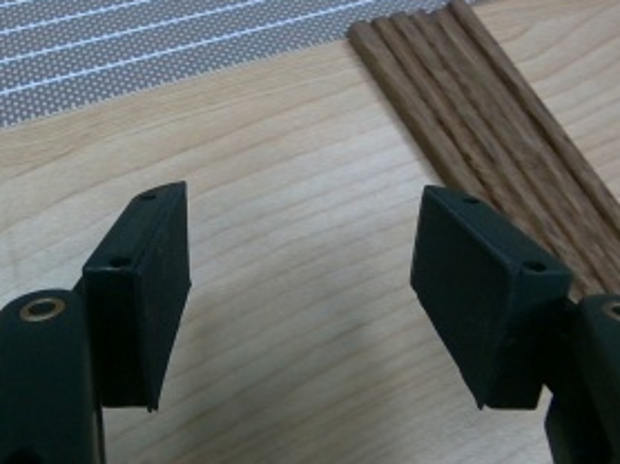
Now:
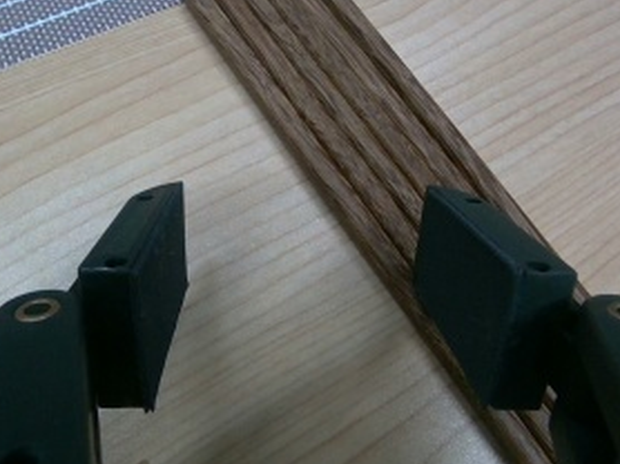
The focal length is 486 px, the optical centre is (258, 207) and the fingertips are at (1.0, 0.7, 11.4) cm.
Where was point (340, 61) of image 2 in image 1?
[498, 112]
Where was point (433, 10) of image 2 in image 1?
[576, 72]
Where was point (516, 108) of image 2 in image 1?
out of view
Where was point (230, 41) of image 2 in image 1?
[397, 81]
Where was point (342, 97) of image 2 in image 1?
[501, 147]
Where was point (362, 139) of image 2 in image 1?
[520, 189]
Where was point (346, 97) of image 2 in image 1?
[505, 147]
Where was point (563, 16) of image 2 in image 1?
out of view
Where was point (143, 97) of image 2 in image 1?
[312, 122]
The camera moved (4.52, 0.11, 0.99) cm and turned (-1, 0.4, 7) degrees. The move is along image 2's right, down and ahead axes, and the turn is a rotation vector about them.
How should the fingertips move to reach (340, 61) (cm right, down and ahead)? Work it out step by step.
In image 1: (498, 112)
Lens distortion: small
With the camera's turn undone = (498, 112) rotated by (1, -0.4, -7) degrees = (481, 75)
Shift in x = 481 - 340 = 141 px
Pixels from centre = 481 - 258 = 223 px
Depth = (focal length × move right - pixels from centre × move ahead) / shift = (486 × 4.52 - 223 × 0.99) / 141 = (2196.72 - 220.77) / 141 = 1975.95 / 141 = 14.0 cm
Right of the camera = (x - centre x) × depth / focal length = (340 - 258) × 14.0 / 486 = 2.4 cm
Down from the camera = (y - centre y) × depth / focal length = (61 - 207) × 14.0 / 486 = -4.2 cm
From the fingertips = (right, down, depth) - fingertips = (2.4, -4.2, 14.0) - (1.0, 0.7, 11.4) = (1.4, -4.9, 2.6) cm
Would closing now pinch that exact spot? no
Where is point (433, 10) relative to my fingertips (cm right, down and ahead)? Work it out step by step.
In image 1: (576, 72)
Lens distortion: small
With the camera's turn undone = (576, 72) rotated by (1, -0.4, -7) degrees = (554, 26)
Shift in x = 554 - 433 = 121 px
Pixels from centre = 554 - 258 = 296 px
Depth = (focal length × move right - pixels from centre × move ahead) / shift = (486 × 4.52 - 296 × 0.99) / 121 = (2196.72 - 293.04) / 121 = 1903.68 / 121 = 15.7 cm
Right of the camera = (x - centre x) × depth / focal length = (433 - 258) × 15.7 / 486 = 5.7 cm
Down from the camera = (y - centre y) × depth / focal length = (10 - 207) × 15.7 / 486 = -6.4 cm
From the fingertips = (right, down, depth) - fingertips = (5.7, -6.4, 15.7) - (1.0, 0.7, 11.4) = (4.7, -7.1, 4.3) cm
Would closing now pinch that exact spot? no
